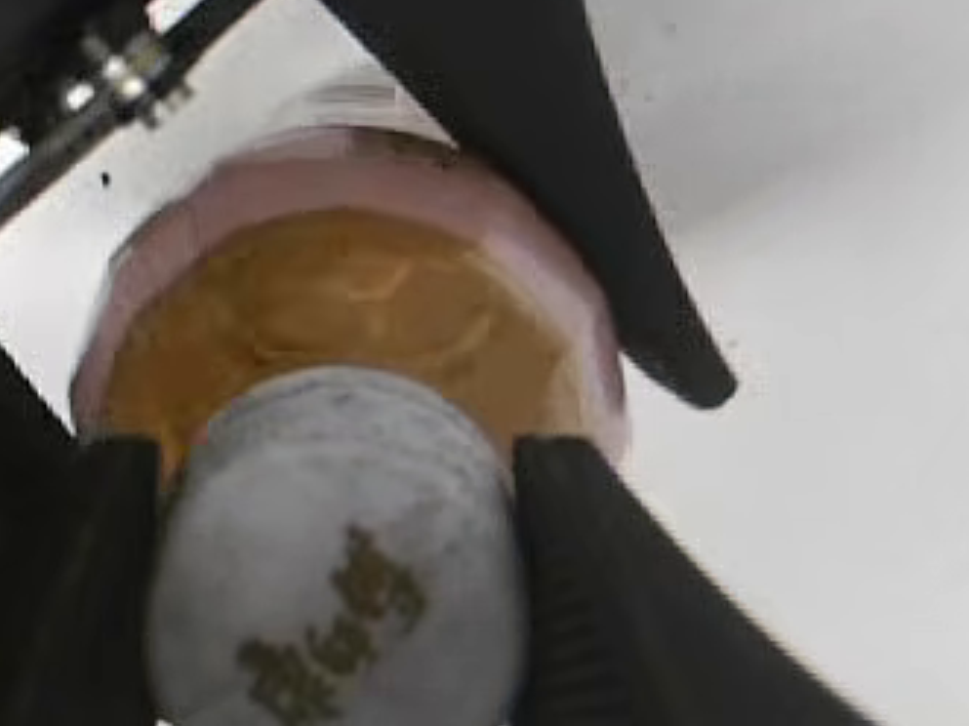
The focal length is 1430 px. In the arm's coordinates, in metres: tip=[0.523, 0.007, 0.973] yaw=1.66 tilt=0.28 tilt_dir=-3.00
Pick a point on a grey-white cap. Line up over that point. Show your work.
Grey-white cap: pixel (338, 627)
Spot straight below the gripper: (341, 551)
Gap right in the picture ≈ -0.001 m
Gap up in the picture ≈ 0.001 m
Picture right, in the arm's axes = (cos(yaw), sin(yaw)) = (cos(1.66), sin(1.66)) = (-0.089, 0.996)
Picture up, in the arm's axes = (-sin(yaw), cos(yaw)) = (-0.996, -0.089)
Move = gap right × picture right + gap up × picture up = -0.001 × (-0.089, 0.996) + 0.001 × (-0.996, -0.089) = (-0.001, -0.001) m
Target = tip + move = (0.523, 0.007) + (-0.001, -0.001) = (0.522, 0.006) m
Distance to move = √((-0.001)² + (-0.001)²) = 0.001 m
Lined up before the move (within 0.02 m)? 0.001 < 0.02, so yes
